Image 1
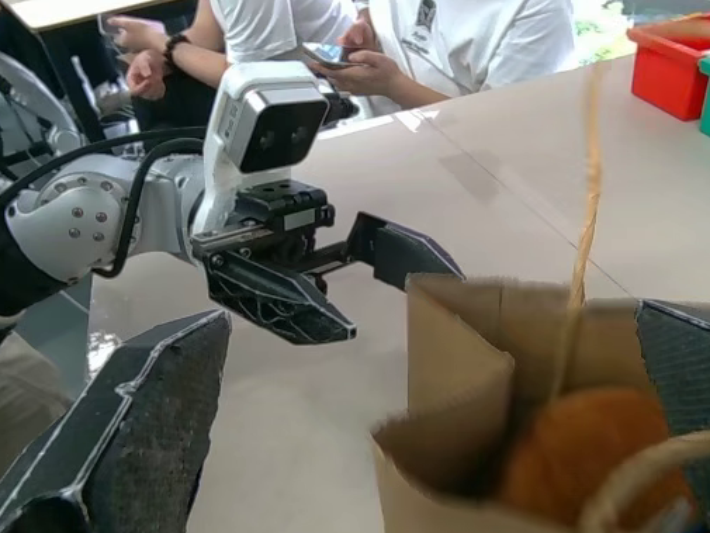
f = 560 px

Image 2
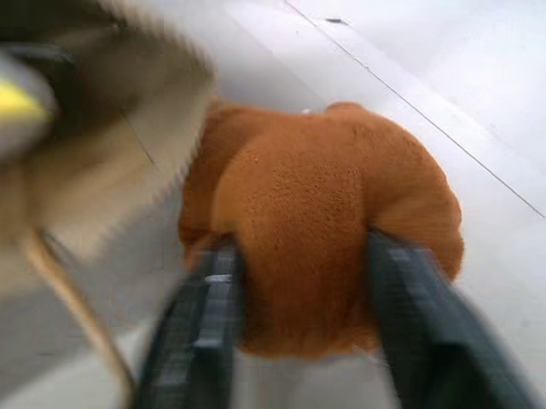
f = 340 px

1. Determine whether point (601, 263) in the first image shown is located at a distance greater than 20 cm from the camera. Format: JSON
{"result": true}
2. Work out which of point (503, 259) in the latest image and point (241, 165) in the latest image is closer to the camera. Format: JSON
{"result": "point (241, 165) in the latest image"}
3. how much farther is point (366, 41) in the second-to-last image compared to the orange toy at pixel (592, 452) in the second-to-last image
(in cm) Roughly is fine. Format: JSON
{"result_cm": 82}
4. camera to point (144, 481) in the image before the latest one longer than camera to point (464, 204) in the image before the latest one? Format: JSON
{"result": false}
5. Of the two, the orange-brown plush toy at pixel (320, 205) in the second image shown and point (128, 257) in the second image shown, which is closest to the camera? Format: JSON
{"result": "orange-brown plush toy at pixel (320, 205) in the second image shown"}
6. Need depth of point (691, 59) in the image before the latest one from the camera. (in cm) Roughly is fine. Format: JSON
{"result_cm": 54}
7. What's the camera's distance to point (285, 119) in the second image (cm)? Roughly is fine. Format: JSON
{"result_cm": 10}
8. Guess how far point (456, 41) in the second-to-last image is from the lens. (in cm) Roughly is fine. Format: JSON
{"result_cm": 90}
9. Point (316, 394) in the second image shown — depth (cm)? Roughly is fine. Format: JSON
{"result_cm": 10}
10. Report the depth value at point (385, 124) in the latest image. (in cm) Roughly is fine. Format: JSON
{"result_cm": 10}
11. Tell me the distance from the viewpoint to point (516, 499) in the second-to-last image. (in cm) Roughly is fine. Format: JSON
{"result_cm": 21}
